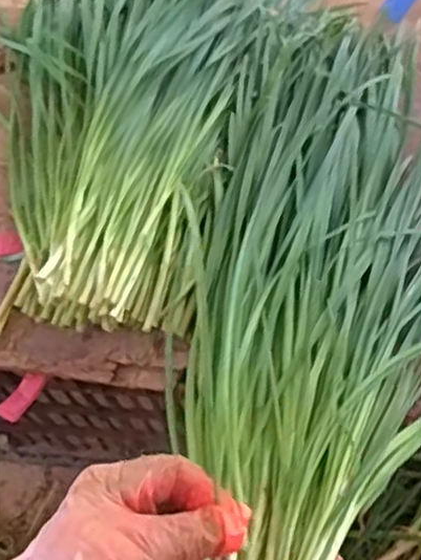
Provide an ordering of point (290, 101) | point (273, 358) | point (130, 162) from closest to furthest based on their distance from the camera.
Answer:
point (273, 358), point (130, 162), point (290, 101)

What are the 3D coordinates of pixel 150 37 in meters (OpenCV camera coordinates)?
(-0.053, -0.217, 0.665)

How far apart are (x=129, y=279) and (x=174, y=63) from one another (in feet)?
0.711

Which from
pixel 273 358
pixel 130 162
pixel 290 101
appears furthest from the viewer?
pixel 290 101

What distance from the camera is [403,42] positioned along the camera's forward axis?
0.709 m

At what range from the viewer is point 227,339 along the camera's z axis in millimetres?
518

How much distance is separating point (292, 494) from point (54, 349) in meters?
0.239

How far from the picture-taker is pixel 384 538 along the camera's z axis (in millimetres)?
681

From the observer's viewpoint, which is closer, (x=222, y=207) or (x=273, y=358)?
(x=273, y=358)

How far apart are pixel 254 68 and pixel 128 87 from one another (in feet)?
0.394

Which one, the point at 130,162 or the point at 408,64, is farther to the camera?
the point at 408,64

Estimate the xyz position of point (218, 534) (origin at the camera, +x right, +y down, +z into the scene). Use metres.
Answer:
(0.005, 0.129, 0.385)

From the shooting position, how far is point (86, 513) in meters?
0.378

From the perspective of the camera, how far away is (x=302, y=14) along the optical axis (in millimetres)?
718

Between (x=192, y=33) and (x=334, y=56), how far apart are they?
0.439ft

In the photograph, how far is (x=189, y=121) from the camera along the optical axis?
0.619 m

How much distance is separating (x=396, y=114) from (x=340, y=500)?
0.370 m

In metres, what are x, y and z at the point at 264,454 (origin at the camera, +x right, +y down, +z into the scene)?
(0.033, 0.106, 0.456)

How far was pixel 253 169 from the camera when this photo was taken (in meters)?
0.610

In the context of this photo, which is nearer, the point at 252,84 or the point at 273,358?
the point at 273,358

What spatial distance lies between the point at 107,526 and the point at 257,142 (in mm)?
357

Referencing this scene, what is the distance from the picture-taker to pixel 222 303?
1.777 feet

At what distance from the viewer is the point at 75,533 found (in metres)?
0.371
